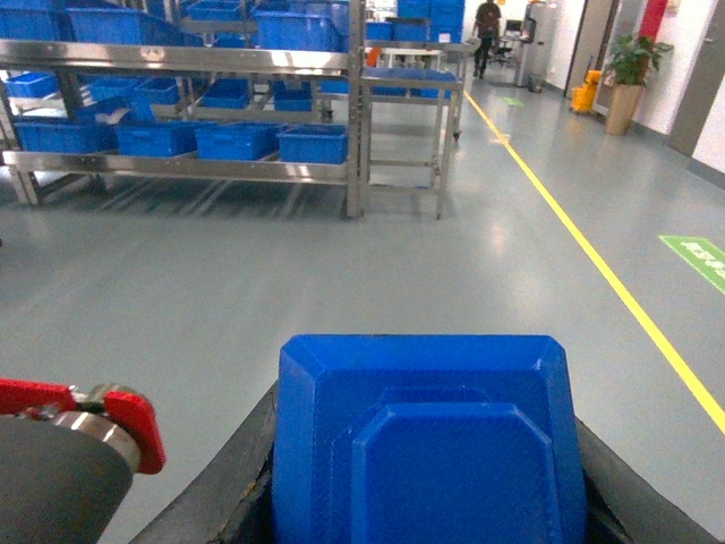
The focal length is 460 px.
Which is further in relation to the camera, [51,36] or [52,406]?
[51,36]

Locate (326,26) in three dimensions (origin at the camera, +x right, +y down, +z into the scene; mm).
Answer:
(-215, -1199, 2117)

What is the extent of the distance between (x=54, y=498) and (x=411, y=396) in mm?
366

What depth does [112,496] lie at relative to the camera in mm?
359

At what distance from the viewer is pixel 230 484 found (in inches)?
2.57

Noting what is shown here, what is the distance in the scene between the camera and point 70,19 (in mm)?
2218

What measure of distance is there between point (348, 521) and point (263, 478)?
0.046 ft

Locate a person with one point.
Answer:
(487, 24)

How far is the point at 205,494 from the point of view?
6.4 centimetres

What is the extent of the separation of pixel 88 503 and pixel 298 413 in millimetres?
364

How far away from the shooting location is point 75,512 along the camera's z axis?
0.32 m

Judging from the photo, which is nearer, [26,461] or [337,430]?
[337,430]

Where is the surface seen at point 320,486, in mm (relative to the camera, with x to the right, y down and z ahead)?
(-7, 27, 61)

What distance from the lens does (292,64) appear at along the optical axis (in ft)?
7.12

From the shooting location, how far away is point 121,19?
212.8 centimetres

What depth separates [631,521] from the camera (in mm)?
62

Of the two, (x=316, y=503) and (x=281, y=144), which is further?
(x=281, y=144)

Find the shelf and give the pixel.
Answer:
(182, 57)
